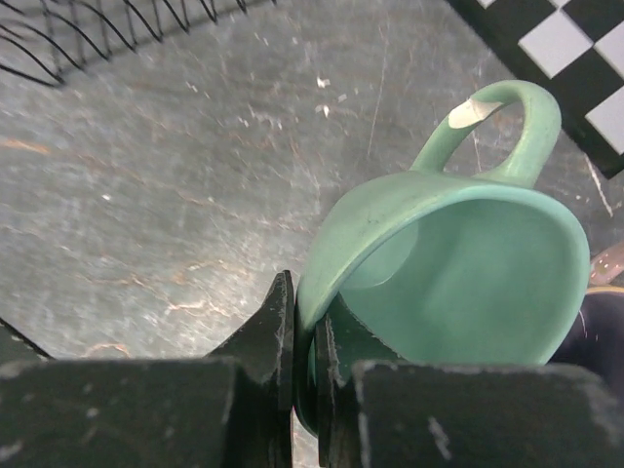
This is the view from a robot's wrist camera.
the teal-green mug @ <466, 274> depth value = 6.0 inches.
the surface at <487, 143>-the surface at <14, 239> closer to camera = The surface at <487, 143>.
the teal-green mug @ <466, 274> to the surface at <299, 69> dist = 10.9 inches.
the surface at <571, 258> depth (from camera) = 4.7 inches.
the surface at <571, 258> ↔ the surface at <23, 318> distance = 18.3 inches.
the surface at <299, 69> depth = 14.5 inches.
